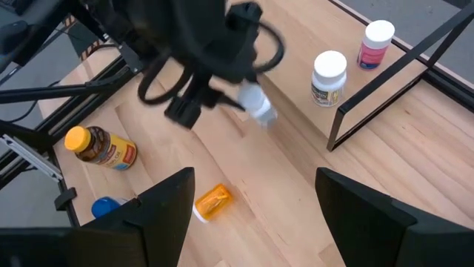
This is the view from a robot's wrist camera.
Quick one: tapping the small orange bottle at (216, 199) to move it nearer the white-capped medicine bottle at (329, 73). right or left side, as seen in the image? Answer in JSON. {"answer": "left"}
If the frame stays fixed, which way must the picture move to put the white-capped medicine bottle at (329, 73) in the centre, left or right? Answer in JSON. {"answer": "left"}
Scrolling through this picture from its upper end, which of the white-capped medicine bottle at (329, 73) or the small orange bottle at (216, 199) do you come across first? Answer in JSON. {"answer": "the white-capped medicine bottle"}
